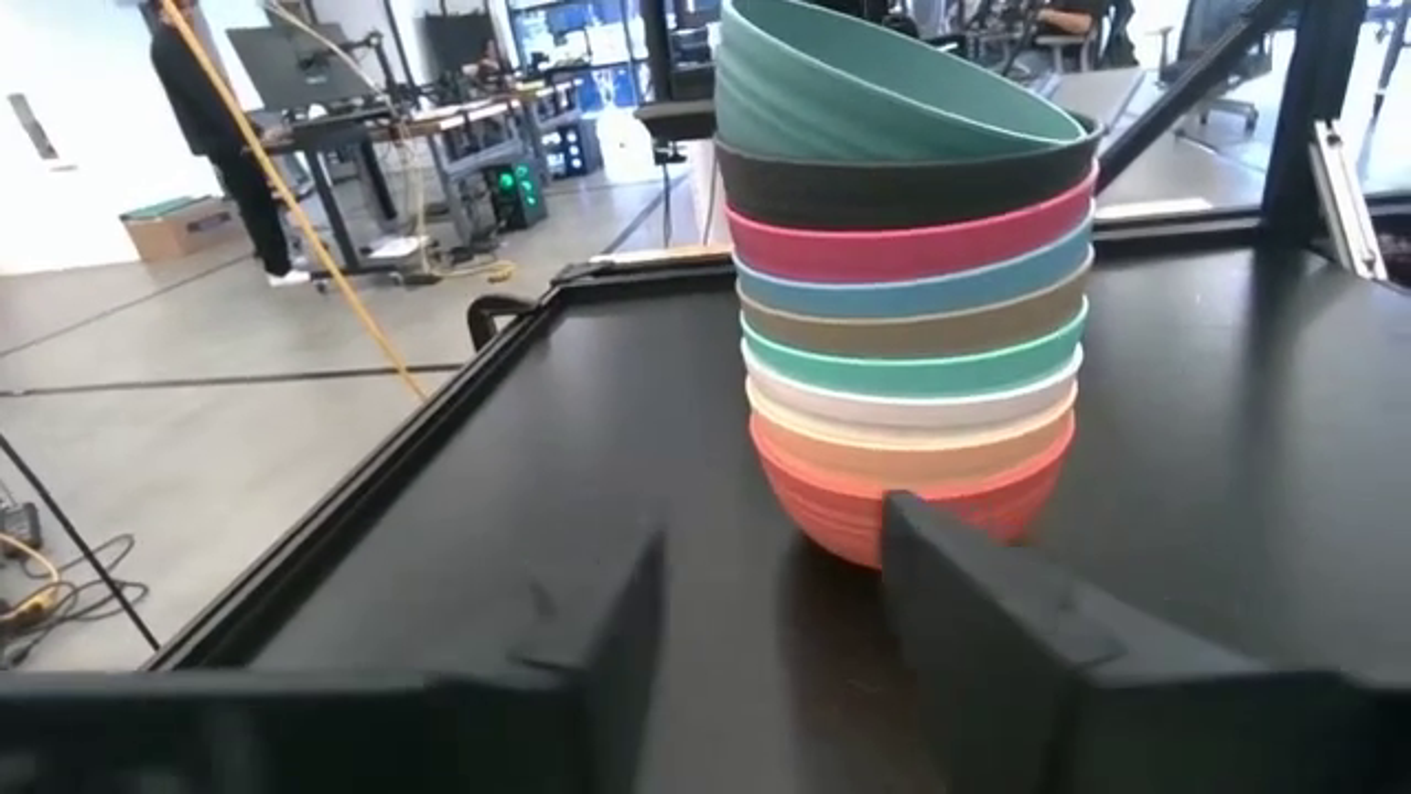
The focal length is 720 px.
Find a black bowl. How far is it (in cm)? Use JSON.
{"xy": [830, 197], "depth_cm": 23.9}
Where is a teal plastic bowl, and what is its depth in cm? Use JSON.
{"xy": [841, 91], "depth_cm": 22.2}
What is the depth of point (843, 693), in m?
0.294
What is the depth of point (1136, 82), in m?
1.205
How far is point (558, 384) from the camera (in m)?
0.610
